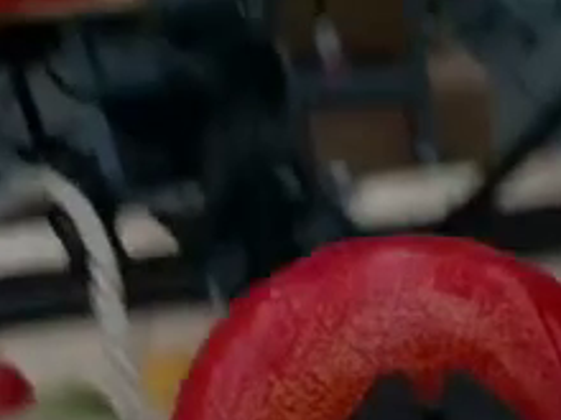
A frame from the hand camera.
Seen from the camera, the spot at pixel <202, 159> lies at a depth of 0.529m.
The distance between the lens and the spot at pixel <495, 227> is 0.803m.
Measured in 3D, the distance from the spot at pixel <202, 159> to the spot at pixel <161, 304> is 0.282m.
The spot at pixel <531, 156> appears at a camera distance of 0.725m.
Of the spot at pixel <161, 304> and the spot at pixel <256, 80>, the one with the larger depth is the spot at pixel <161, 304>.
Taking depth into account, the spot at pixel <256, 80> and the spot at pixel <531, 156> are 0.291m apart.
